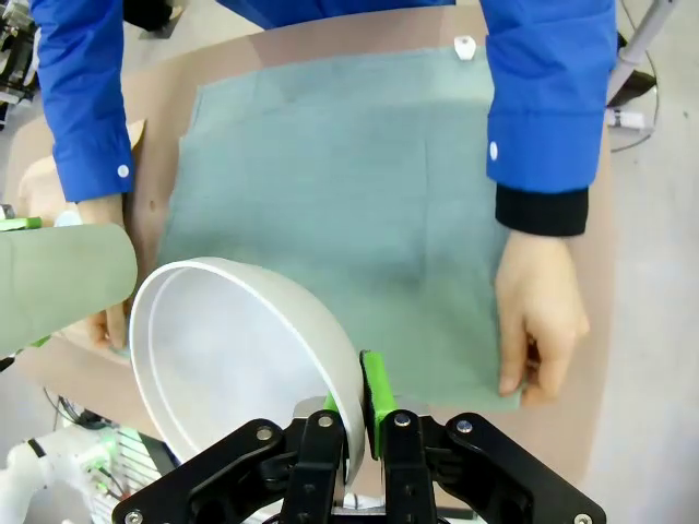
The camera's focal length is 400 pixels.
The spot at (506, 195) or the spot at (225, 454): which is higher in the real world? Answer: The spot at (225, 454)
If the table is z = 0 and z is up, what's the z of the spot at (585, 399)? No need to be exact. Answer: ~0cm
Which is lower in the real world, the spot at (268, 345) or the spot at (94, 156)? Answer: The spot at (94, 156)
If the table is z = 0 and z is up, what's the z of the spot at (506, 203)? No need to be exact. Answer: ~8cm
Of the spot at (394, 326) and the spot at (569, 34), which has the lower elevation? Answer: The spot at (394, 326)
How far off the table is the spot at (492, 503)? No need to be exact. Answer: ~31cm
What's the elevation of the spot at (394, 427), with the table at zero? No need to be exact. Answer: ~30cm
